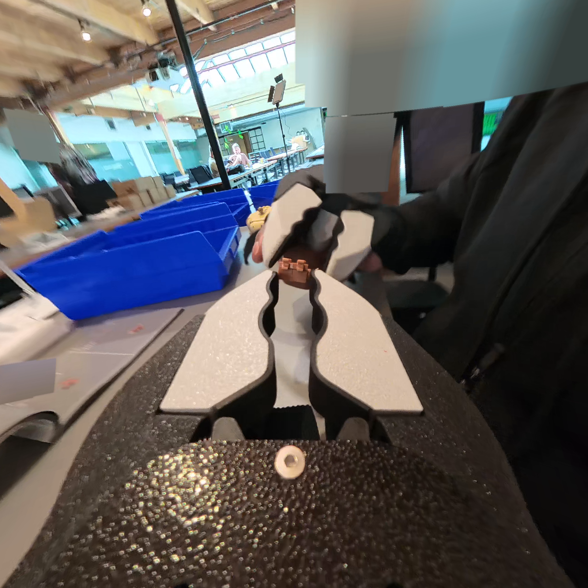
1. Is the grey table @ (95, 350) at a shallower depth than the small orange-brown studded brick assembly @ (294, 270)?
No
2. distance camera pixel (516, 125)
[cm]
23.0 centimeters
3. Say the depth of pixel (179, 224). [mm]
532 millimeters
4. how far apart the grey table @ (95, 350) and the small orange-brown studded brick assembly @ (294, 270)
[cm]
32.8 centimeters
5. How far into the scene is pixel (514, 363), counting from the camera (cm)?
16.7 centimeters
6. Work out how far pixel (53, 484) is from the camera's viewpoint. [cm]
18.3 centimeters
